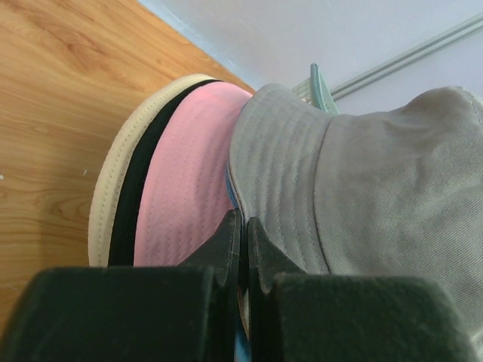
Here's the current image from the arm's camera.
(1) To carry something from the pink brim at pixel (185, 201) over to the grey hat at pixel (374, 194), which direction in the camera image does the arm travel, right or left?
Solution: right
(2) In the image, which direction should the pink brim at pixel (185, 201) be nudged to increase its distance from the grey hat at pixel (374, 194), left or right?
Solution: left
